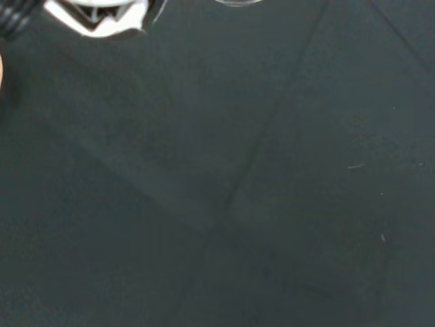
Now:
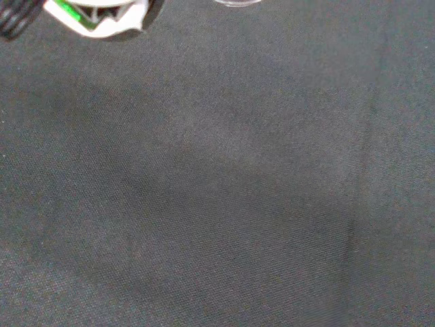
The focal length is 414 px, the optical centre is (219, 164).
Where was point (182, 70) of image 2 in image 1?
[179, 85]
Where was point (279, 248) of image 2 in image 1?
[205, 188]
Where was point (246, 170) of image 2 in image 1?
[198, 147]
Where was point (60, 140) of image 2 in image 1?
[115, 109]
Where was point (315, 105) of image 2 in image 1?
[239, 122]
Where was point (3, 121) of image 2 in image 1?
[88, 91]
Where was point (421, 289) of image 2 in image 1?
[261, 221]
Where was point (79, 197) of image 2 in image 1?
[120, 140]
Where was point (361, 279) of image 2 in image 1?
[236, 210]
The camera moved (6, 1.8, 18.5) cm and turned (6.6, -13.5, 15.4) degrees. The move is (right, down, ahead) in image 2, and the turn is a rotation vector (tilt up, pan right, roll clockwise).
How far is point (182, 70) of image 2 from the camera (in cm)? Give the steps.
Match in image 1: (179, 85)
Lens distortion: small
Without the rotation = (179, 85) rotated by (-6.6, 13.5, -15.4) degrees = (263, 133)
Parallax in x = 263 - 182 = 81 px
Pixels from centre = 263 - 219 = 44 px
Depth = (focal length * move right - pixels from centre * move ahead) / parallax = (414 * 6 - 44 * 18.5) / 81 = (2484 - 814) / 81 = 1670 / 81 = 20.6 cm
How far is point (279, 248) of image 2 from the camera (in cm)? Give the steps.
Match in image 1: (205, 188)
Lens distortion: small
Without the rotation = (205, 188) rotated by (-6.6, 13.5, -15.4) degrees = (317, 227)
Parallax in x = 317 - 279 = 38 px
Pixels from centre = 317 - 219 = 98 px
Depth = (focal length * move right - pixels from centre * move ahead) / parallax = (414 * 6 - 98 * 18.5) / 38 = (2484 - 1813) / 38 = 671 / 38 = 17.7 cm
